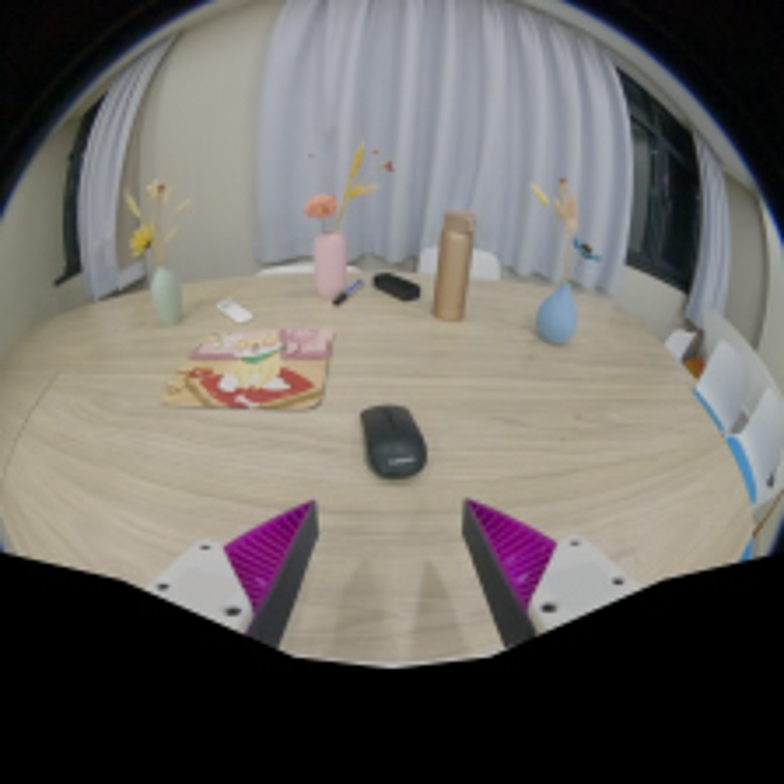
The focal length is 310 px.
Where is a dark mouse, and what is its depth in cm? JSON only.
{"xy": [393, 439], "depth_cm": 29.4}
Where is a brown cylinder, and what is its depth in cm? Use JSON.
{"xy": [456, 250], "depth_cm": 50.0}
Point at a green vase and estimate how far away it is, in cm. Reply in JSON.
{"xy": [166, 292], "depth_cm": 48.0}
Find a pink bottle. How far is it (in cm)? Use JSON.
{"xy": [327, 250], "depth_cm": 57.2}
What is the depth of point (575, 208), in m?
0.34
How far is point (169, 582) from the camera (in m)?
0.06
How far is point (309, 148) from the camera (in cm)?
83.6
